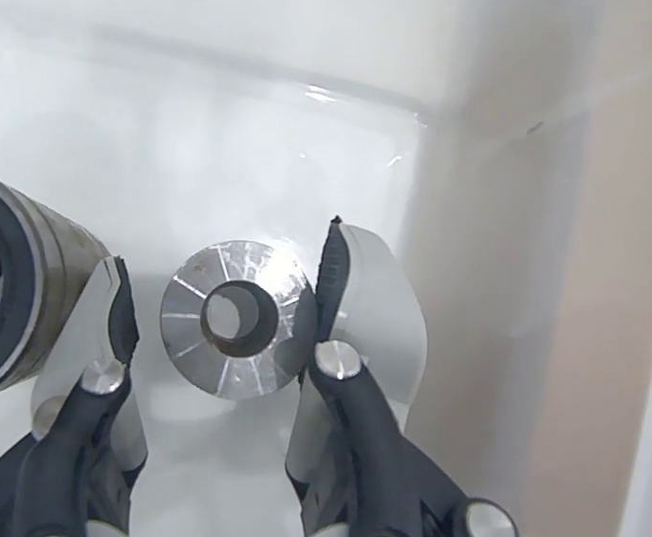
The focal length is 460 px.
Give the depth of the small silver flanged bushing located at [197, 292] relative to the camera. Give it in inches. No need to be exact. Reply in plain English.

It's about 4 in away.

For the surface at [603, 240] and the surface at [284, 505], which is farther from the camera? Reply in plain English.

The more distant is the surface at [284, 505].

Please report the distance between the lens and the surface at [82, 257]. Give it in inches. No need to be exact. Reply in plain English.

The camera is 4 in from the surface at [82, 257].

